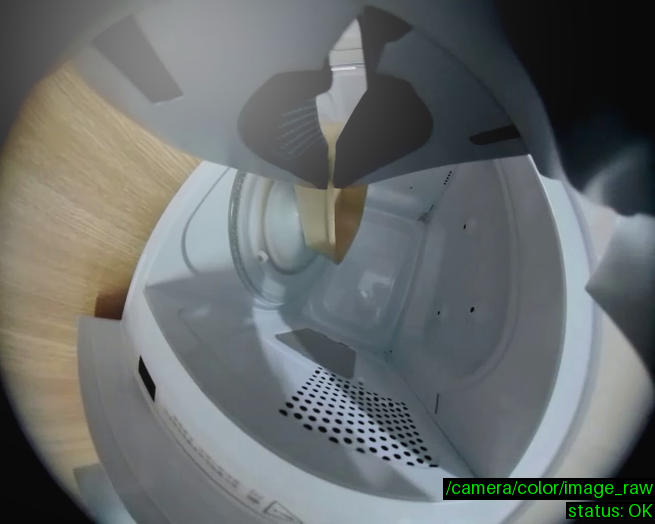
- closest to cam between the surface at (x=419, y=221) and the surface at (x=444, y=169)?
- The surface at (x=444, y=169).
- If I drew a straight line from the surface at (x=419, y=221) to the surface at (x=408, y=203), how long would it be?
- 5.4 cm.
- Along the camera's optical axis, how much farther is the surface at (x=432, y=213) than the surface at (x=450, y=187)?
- 8.2 cm.
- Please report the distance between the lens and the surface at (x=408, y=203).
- 31.4 cm.
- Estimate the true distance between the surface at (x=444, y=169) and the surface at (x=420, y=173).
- 4.8 cm.
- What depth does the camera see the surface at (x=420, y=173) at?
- 24.2 cm.
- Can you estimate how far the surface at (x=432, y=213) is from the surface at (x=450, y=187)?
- 8.6 cm.
